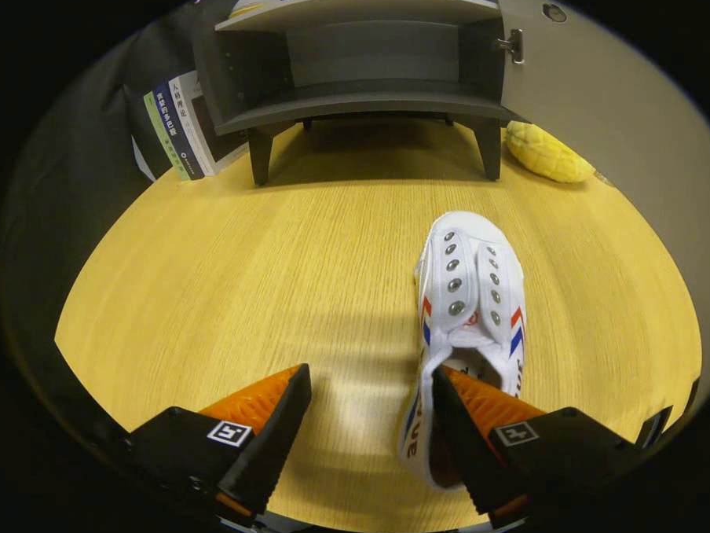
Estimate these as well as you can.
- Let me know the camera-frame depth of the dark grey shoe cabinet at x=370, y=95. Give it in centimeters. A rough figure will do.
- around 23 centimeters
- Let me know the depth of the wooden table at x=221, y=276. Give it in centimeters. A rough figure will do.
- around 25 centimeters
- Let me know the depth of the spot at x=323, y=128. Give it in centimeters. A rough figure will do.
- around 48 centimeters
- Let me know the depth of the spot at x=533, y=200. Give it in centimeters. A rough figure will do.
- around 27 centimeters
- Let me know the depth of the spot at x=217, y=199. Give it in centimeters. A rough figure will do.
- around 35 centimeters
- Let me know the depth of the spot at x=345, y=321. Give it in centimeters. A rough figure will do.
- around 20 centimeters
